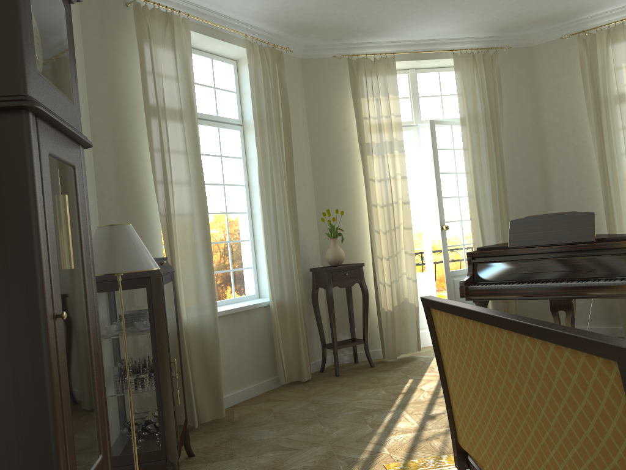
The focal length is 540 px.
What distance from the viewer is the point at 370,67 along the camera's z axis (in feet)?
20.0

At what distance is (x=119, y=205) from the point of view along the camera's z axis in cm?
417

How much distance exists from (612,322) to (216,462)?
4.81 meters

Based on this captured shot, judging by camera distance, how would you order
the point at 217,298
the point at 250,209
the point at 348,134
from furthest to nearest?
the point at 348,134, the point at 250,209, the point at 217,298

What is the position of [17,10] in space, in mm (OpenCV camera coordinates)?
(-795, -602, 1458)

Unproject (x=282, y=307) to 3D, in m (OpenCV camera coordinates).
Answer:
(-0.31, 0.72, 5.36)

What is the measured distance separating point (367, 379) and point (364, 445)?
170 centimetres

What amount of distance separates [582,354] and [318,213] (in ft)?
16.0

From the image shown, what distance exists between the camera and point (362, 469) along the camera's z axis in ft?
10.7

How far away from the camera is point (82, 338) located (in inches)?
68.8

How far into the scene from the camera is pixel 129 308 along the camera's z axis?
3.08 meters

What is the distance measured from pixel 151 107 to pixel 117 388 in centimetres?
223

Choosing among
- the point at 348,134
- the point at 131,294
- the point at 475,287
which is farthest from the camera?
the point at 348,134

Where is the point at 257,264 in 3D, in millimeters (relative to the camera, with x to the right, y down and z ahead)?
(-592, 314, 5738)

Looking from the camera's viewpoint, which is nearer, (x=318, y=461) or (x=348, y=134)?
(x=318, y=461)

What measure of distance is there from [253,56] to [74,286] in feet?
13.3

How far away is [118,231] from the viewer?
8.16 ft

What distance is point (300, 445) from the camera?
375 centimetres

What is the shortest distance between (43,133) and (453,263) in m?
5.49

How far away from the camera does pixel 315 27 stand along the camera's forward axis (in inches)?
220

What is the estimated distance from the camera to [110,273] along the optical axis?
7.80 feet

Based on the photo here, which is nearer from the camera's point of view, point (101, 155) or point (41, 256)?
point (41, 256)

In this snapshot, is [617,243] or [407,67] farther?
[407,67]
